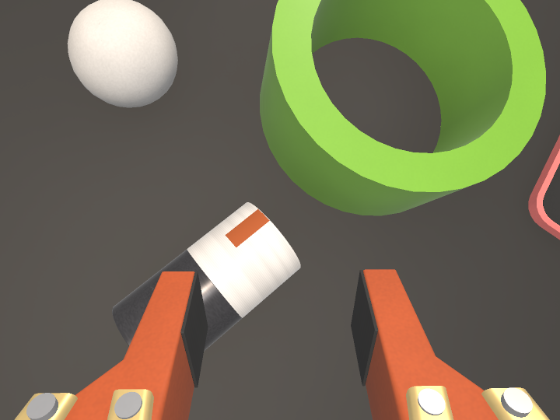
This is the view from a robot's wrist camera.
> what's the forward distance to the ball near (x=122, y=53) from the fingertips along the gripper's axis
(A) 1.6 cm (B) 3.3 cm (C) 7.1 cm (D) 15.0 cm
(C) 7.1 cm
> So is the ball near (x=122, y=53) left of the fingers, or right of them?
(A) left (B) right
(A) left
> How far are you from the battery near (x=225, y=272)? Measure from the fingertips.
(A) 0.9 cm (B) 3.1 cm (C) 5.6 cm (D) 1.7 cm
(B) 3.1 cm
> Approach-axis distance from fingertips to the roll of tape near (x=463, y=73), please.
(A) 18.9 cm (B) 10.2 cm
(B) 10.2 cm
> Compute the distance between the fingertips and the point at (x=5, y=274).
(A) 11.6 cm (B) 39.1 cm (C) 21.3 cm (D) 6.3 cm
(A) 11.6 cm
